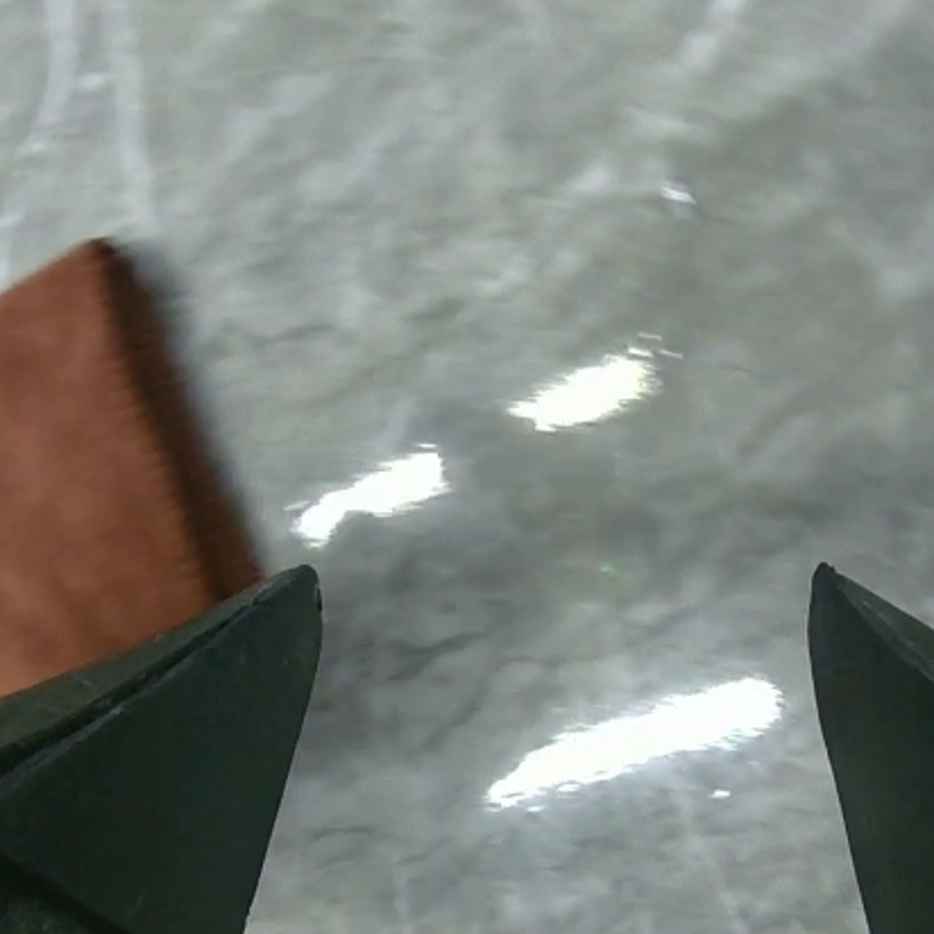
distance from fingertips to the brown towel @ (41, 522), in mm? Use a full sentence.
Measured at the fingertips, my distance to the brown towel @ (41, 522) is 189 mm.
